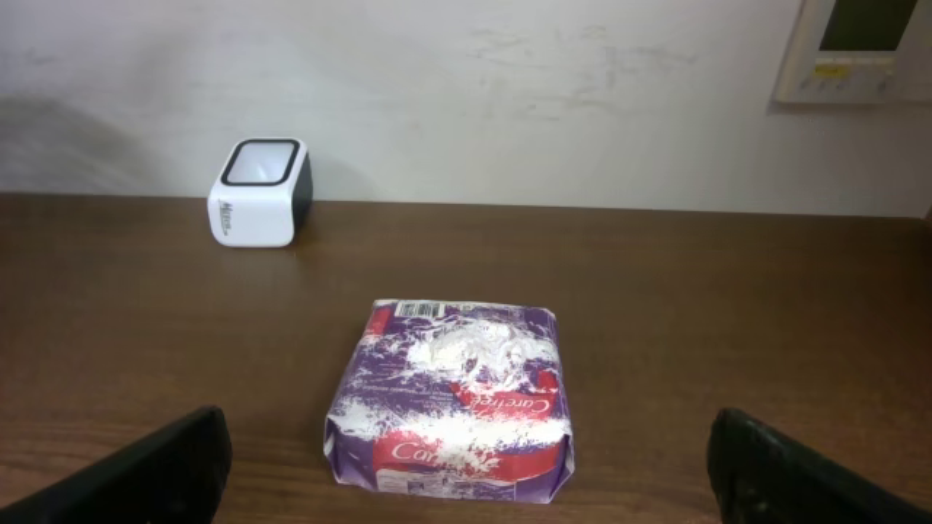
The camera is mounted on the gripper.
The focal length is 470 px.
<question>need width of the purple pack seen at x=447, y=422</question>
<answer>Around 12.3 centimeters, I'd say.</answer>
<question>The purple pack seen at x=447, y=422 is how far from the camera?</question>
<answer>24.1 centimeters or so.</answer>
